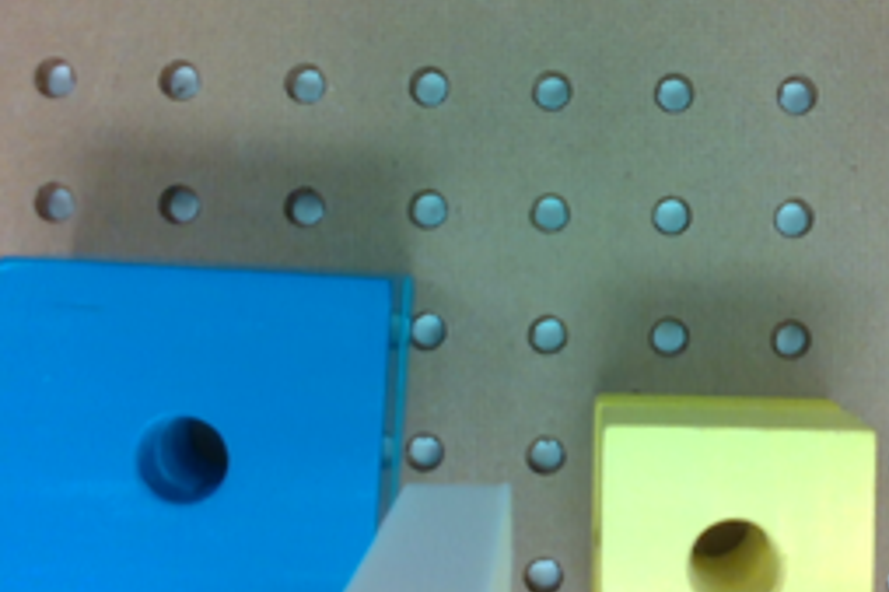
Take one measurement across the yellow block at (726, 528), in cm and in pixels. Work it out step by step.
Physical size ~ 4.9 cm
Edge pixels: (593, 528), (873, 528)
Size in the image = 873 - 593 = 280 px
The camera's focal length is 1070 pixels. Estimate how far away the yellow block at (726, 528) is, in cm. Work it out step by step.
Depth = focal length * physical size / size in the image = 1070 * 4.9 / 280 = 18.7 cm
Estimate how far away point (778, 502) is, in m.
0.190
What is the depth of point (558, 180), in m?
0.218
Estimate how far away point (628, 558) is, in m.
0.189
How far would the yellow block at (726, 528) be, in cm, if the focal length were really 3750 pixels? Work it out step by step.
Depth = focal length * physical size / size in the image = 3750 * 4.9 / 280 = 65.6 cm
